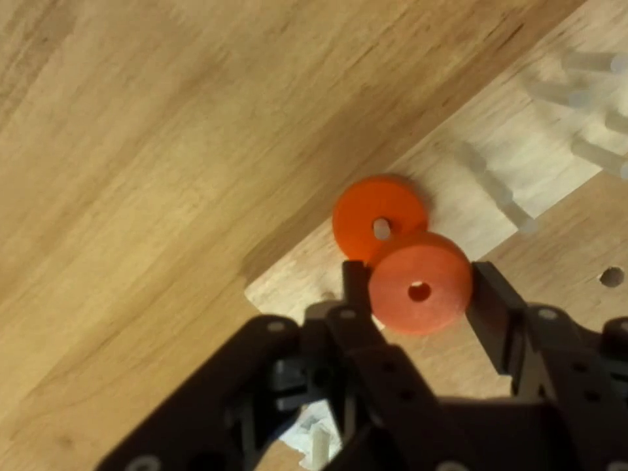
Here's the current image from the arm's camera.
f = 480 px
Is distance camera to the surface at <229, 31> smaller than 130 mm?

No.

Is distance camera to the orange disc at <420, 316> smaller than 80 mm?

No.

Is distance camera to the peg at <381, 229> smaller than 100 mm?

No.

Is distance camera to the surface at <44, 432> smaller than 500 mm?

Yes.

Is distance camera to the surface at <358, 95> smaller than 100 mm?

No.

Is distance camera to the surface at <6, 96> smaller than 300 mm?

Yes.

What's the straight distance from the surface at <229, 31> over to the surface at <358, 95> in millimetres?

About 54 mm.

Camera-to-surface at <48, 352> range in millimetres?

About 242 mm.

